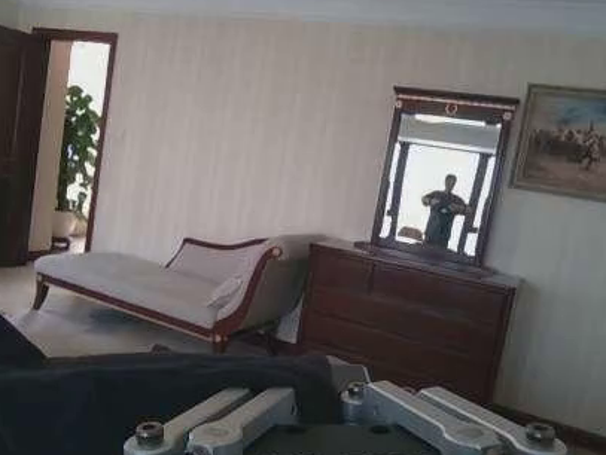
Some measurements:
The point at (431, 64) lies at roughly 361.9 cm from the camera.
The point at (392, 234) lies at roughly 369.7 cm from the camera.
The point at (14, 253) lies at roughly 510.2 cm from the camera.
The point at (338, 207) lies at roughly 389.1 cm from the camera.
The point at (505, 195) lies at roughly 346.5 cm from the camera.
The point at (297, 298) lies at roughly 385.9 cm from the camera.
